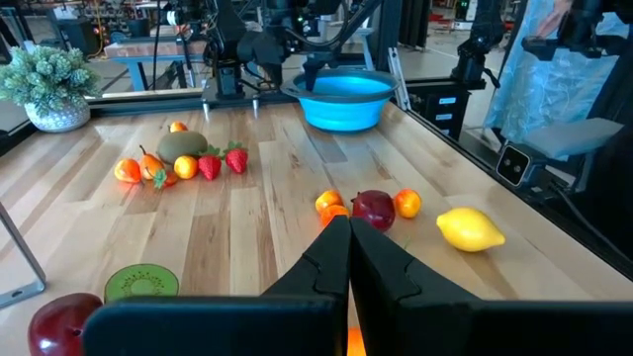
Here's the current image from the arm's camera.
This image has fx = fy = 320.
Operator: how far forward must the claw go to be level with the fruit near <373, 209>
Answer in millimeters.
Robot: 210 mm forward.
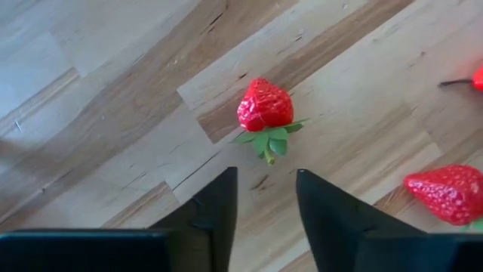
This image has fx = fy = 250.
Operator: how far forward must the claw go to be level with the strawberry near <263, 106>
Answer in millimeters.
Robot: 28 mm forward.
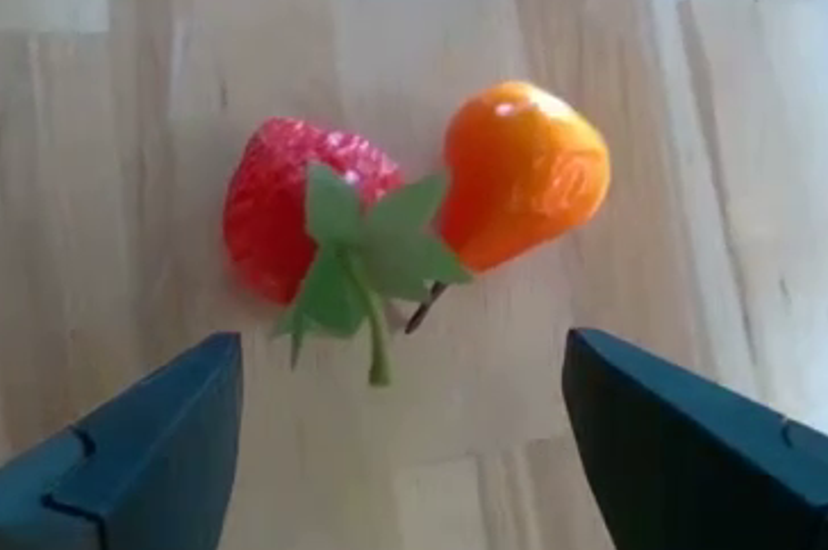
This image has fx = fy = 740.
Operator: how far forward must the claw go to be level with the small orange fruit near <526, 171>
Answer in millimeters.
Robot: 29 mm forward.
